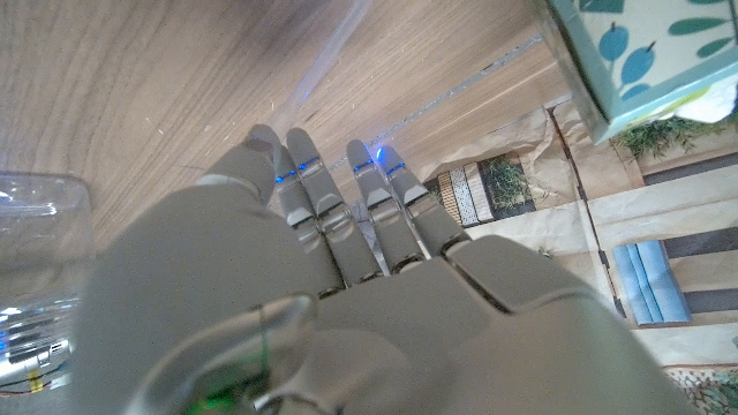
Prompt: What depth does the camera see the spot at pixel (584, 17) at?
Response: Depth: 4.9 inches.

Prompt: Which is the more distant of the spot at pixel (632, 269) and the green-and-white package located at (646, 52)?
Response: The spot at pixel (632, 269) is deeper.

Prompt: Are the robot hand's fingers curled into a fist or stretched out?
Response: Stretched out

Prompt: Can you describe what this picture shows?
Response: A grey robotic hand with small blue lights on its fingers reaches over a wood-grain surface, with a leaf-patterned box, a printed paper-like sheet and a clear plastic container around it.

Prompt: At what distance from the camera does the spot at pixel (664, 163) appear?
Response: It's roughly 16.0 inches from the lens.

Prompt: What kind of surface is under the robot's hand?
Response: It is a light brown surface with a wood-grain look.

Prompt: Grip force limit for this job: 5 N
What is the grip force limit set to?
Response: 5 N

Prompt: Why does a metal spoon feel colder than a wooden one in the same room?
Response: Metal conducts heat away from your hand faster than wood does.

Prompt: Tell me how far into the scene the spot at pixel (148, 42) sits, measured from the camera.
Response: It's roughly 6.0 inches from the lens.

